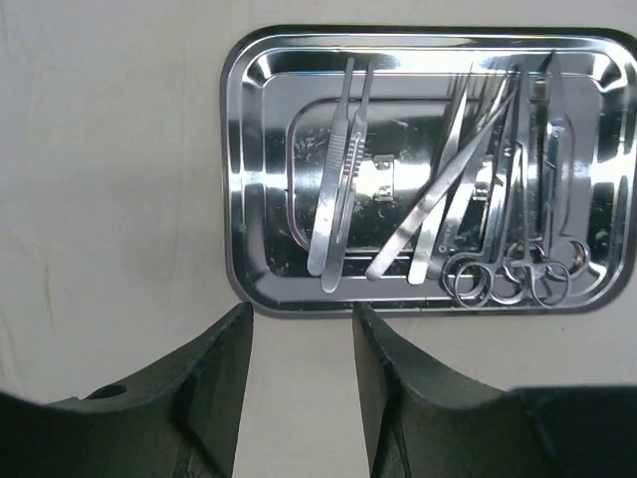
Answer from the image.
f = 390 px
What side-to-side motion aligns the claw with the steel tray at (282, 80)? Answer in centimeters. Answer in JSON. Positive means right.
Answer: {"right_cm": -1.5}
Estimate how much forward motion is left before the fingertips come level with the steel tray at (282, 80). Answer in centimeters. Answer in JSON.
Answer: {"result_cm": 13.7}
